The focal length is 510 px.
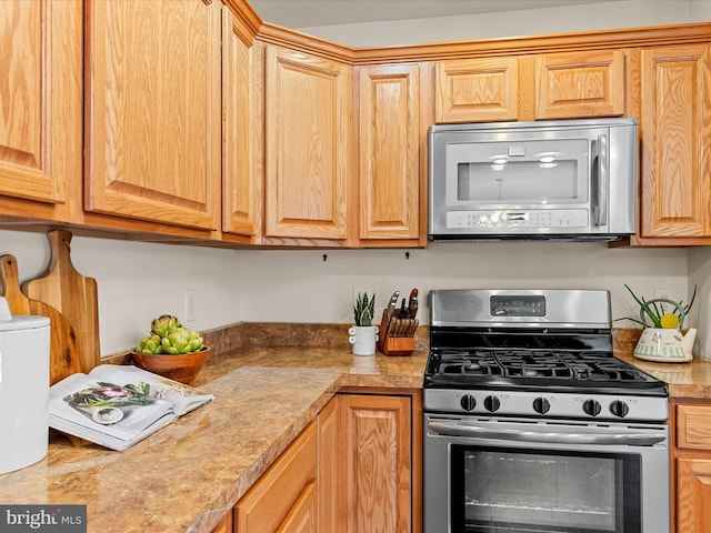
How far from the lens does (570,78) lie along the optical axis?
201 cm

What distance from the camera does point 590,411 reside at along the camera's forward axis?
1689mm

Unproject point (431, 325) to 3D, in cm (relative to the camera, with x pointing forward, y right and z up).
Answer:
(233, 35, -27)

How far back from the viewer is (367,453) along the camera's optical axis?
1.80 m

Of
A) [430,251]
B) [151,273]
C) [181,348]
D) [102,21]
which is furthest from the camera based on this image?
[430,251]

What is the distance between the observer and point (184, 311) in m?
2.02

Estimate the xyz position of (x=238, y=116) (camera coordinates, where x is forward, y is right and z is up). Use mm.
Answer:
(1751, -406, 521)

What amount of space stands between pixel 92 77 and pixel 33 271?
1.85 ft

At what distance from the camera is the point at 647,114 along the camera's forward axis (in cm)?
196

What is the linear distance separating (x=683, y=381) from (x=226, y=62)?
184 cm

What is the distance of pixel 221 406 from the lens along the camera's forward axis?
1335 mm

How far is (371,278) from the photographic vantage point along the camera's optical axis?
97.0 inches

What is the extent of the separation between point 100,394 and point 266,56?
4.57 ft

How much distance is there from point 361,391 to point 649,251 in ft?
4.82

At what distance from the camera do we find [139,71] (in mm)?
1152

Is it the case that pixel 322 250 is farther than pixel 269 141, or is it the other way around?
pixel 322 250

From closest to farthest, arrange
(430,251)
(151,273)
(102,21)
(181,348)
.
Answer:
(102,21)
(181,348)
(151,273)
(430,251)

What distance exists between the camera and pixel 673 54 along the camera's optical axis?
1.96 meters

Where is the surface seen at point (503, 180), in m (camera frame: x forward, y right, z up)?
(2.00, 0.59, 0.34)

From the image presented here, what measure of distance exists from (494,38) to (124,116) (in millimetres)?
1695

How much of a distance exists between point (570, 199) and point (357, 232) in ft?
2.79

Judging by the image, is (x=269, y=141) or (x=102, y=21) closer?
(x=102, y=21)

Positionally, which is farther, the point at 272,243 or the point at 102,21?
the point at 272,243
